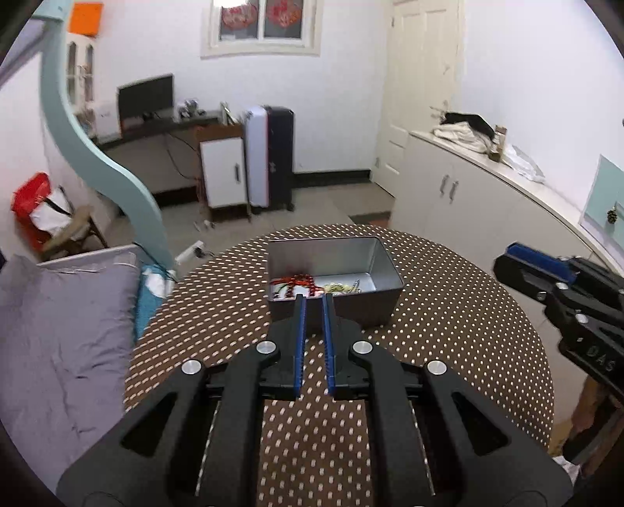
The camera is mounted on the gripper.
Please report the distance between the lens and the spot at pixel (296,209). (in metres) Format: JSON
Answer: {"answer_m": 1.91}
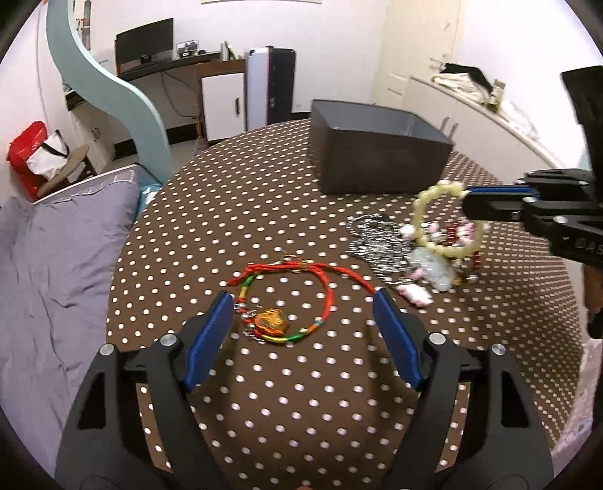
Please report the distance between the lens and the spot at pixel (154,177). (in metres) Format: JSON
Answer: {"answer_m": 0.60}
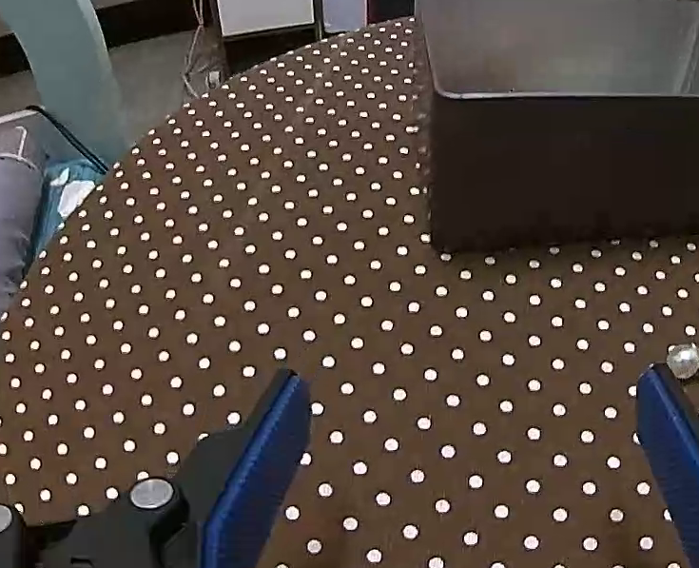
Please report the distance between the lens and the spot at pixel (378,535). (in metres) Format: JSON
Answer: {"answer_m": 0.15}
